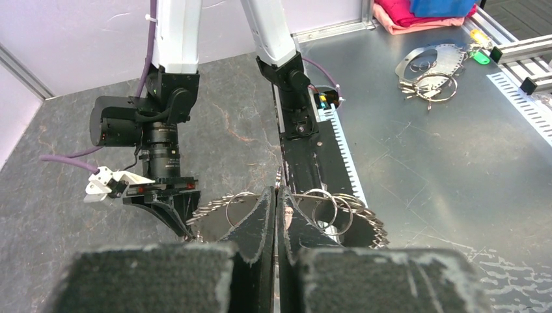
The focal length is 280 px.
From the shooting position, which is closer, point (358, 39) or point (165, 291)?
point (165, 291)

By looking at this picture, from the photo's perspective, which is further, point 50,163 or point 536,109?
point 50,163

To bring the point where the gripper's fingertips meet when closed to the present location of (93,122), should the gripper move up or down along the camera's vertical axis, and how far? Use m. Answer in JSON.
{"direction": "up", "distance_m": 0.069}

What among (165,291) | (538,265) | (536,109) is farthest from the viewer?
(536,109)

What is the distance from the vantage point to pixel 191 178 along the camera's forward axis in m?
0.458

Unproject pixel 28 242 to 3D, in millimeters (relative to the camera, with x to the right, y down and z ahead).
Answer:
(-498, 167, 552)

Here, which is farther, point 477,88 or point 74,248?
point 477,88

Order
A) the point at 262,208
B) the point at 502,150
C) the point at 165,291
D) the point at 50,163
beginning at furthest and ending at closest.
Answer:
the point at 50,163 > the point at 502,150 > the point at 262,208 > the point at 165,291

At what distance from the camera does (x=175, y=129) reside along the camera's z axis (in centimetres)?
43.8

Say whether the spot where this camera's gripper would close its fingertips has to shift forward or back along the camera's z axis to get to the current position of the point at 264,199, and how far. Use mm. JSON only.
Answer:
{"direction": "back", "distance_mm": 24}

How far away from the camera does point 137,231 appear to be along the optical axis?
525 millimetres

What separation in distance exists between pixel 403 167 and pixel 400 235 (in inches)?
5.10

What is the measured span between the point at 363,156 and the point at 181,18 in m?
0.381

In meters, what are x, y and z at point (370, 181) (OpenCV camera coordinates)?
(0.161, 0.043, 0.504)

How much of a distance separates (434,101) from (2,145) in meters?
1.067

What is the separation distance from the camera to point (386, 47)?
72.7 centimetres

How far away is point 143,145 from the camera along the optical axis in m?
0.425

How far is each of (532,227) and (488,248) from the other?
2.95 inches

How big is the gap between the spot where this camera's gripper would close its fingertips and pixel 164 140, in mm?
324

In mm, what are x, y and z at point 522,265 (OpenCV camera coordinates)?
(335, 150, 386)

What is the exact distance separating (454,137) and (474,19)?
42.5cm

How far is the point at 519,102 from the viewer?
55.2 cm

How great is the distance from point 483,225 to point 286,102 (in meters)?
0.413

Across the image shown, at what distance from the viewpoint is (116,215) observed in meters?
0.555

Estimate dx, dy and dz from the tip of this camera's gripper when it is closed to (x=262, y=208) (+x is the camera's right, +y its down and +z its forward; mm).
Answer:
(-5, 2, -37)

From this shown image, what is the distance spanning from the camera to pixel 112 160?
64.8 centimetres

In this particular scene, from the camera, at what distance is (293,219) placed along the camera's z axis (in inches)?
3.93
